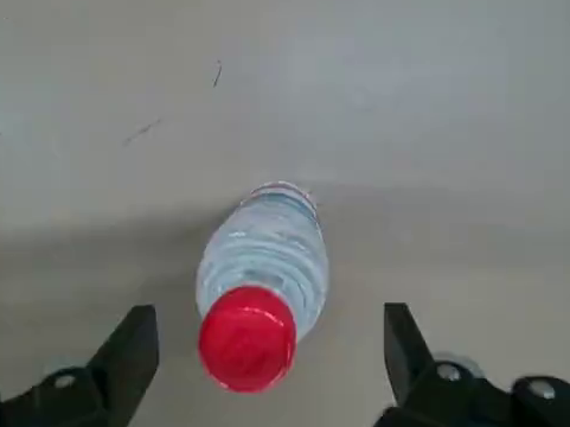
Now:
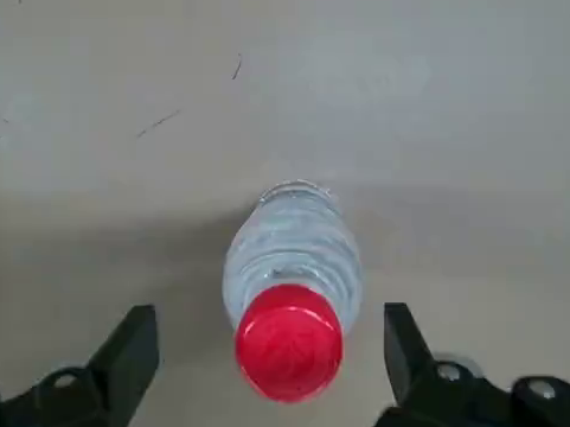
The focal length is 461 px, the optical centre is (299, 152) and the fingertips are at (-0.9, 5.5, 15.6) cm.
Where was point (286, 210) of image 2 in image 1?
[257, 215]
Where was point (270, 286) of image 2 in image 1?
[232, 288]
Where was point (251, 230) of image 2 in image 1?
[222, 235]
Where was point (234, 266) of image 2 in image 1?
[204, 269]
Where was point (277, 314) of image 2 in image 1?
[234, 315]
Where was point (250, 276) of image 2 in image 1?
[220, 278]
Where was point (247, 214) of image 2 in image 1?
[226, 217]
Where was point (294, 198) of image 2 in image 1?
[267, 202]
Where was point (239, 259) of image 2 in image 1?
[210, 262]
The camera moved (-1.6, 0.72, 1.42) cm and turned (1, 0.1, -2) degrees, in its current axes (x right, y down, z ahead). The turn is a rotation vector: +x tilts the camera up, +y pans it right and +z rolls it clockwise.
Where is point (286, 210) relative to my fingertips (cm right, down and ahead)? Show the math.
In image 1: (257, 215)
Lens distortion: small
Without the rotation = (257, 215) rotated by (-1, -0.1, 2) degrees = (254, 222)
Disparity in x = 254 - 286 = -32 px
Pixels from centre = 254 - 299 = -45 px
Depth = (focal length * move right - pixels from centre * move ahead) / disparity = (461 * (-1.6) - (-45) * 1.42) / (-32) = (-737.6 - (-63.9)) / (-32) = -673.7 / (-32) = 21.1 cm
Right of the camera = (x - centre x) * depth / focal length = (286 - 299) * 21.1 / 461 = -0.6 cm
Down from the camera = (y - centre y) * depth / focal length = (210 - 152) * 21.1 / 461 = 2.7 cm
From the fingertips = (right, down, depth) - fingertips = (-0.6, 2.7, 21.1) - (-0.9, 5.5, 15.6) = (0.3, -2.8, 5.5) cm
If I closed now, would that point be between the fingertips? no
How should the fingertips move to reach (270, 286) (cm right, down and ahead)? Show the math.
In image 1: (232, 288)
Lens distortion: small
Without the rotation = (232, 288) rotated by (-1, -0.1, 2) degrees = (226, 294)
Disparity in x = 226 - 270 = -44 px
Pixels from centre = 226 - 299 = -73 px
Depth = (focal length * move right - pixels from centre * move ahead) / disparity = (461 * (-1.6) - (-73) * 1.42) / (-44) = (-737.6 - (-103.66)) / (-44) = -633.94 / (-44) = 14.4 cm
Right of the camera = (x - centre x) * depth / focal length = (270 - 299) * 14.4 / 461 = -0.9 cm
Down from the camera = (y - centre y) * depth / focal length = (286 - 152) * 14.4 / 461 = 4.2 cm
From the fingertips = (right, down, depth) - fingertips = (-0.9, 4.2, 14.4) - (-0.9, 5.5, 15.6) = (0.0, -1.3, -1.2) cm
If I closed now, would that point be between the fingertips? maybe
